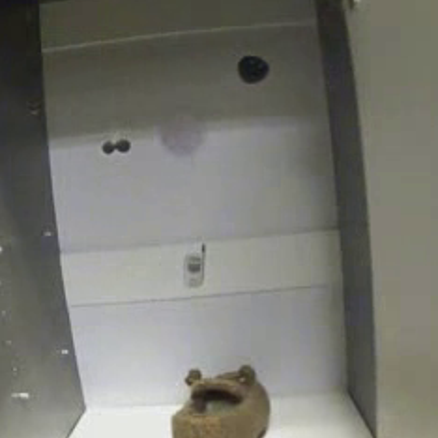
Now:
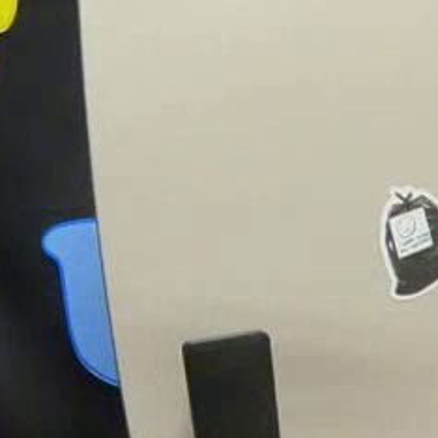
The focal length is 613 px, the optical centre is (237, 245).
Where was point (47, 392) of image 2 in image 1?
out of view
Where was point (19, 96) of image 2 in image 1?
out of view
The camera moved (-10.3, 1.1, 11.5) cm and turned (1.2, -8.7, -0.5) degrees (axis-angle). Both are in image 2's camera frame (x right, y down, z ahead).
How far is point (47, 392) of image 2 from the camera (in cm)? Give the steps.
In image 1: out of view, so can't triangulate
Depth ≈ 83.9 cm
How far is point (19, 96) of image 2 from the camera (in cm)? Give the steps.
In image 1: out of view, so can't triangulate
Depth ≈ 80.2 cm
